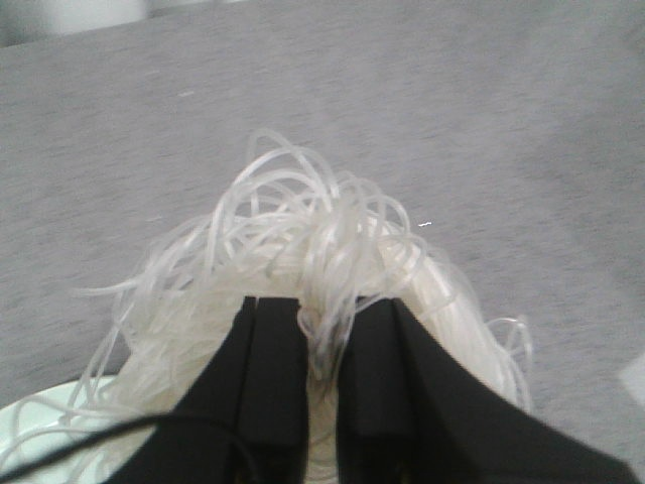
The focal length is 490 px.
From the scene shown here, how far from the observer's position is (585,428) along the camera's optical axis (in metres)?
0.322

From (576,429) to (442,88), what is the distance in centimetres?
30.7

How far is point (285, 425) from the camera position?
7.5cm

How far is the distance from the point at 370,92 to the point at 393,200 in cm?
12.4

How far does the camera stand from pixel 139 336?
183 millimetres

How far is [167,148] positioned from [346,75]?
7.13 inches

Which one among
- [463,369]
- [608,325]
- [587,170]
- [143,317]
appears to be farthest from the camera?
[587,170]

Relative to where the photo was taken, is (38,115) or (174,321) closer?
(174,321)

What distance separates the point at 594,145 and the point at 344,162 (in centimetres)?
24.9

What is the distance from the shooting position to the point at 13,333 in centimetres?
28.8

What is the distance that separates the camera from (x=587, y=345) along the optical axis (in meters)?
0.355

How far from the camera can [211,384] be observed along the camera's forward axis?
0.081 meters

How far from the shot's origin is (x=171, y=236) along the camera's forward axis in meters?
0.337

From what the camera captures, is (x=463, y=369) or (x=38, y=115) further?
(x=38, y=115)

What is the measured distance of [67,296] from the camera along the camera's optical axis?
30.6cm

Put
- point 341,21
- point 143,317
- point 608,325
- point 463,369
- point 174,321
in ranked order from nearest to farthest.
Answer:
point 463,369 < point 174,321 < point 143,317 < point 608,325 < point 341,21

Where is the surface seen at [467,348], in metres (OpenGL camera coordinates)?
(0.042, -0.037, -0.143)

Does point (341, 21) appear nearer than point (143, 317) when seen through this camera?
No

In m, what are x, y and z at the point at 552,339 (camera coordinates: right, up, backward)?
(0.162, -0.085, -0.352)

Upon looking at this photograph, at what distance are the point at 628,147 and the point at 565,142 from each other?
0.221 feet

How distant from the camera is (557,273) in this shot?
384mm

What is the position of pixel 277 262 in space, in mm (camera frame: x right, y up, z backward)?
(-13, -12, -136)

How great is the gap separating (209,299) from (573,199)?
0.380 m
